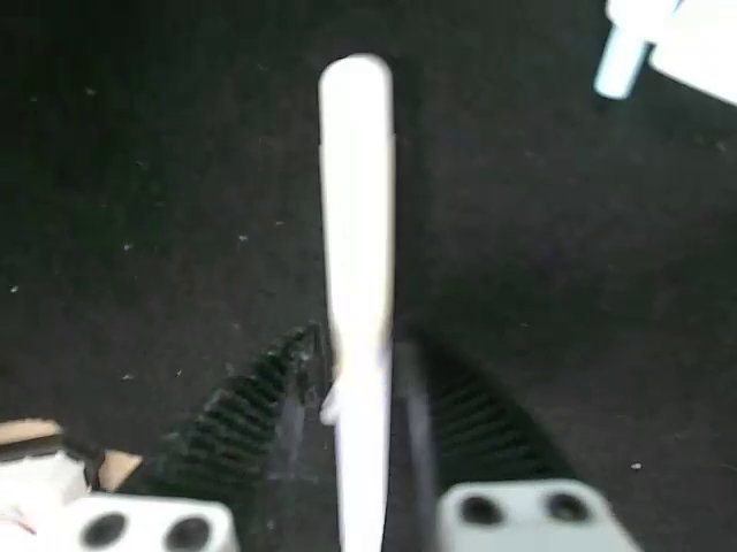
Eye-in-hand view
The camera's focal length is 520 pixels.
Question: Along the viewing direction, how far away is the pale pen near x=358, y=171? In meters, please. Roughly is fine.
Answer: 0.11

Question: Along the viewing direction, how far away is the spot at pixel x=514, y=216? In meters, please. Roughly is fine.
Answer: 0.12

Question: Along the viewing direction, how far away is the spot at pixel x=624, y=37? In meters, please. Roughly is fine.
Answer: 0.10

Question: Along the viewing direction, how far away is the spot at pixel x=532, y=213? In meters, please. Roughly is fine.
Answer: 0.12

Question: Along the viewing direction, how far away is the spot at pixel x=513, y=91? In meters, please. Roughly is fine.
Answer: 0.11

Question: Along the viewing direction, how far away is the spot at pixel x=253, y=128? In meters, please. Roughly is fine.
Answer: 0.12

